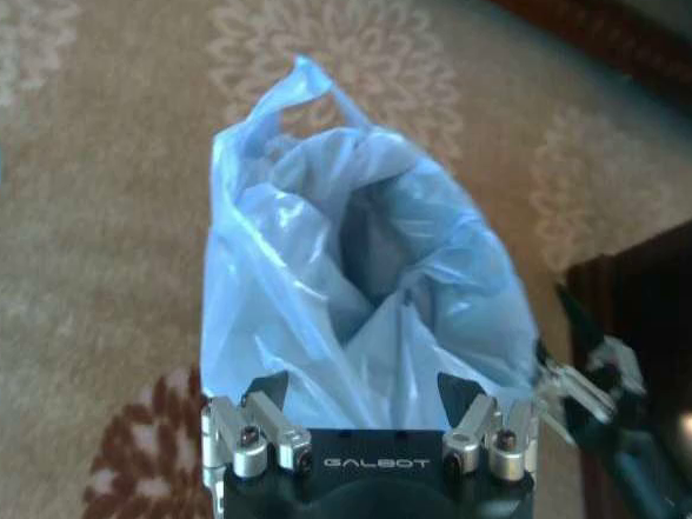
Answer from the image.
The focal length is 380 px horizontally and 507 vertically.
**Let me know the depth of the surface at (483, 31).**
79 centimetres

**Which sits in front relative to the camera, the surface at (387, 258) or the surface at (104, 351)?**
the surface at (387, 258)

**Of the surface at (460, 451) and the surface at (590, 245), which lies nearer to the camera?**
the surface at (460, 451)

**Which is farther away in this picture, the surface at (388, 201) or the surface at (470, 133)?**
the surface at (470, 133)

